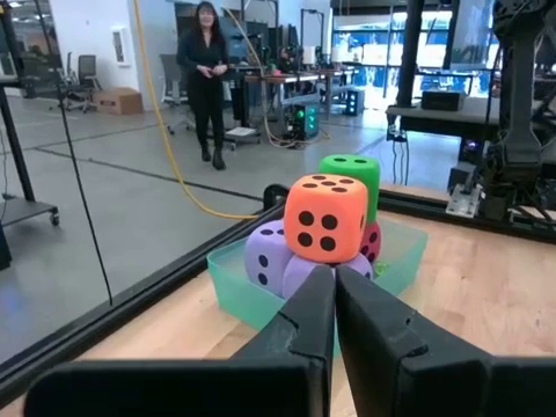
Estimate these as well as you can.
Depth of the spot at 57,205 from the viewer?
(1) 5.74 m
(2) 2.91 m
2
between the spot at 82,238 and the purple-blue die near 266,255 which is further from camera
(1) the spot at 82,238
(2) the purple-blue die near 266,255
1
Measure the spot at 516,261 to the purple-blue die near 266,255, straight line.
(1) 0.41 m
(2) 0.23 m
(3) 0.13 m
1
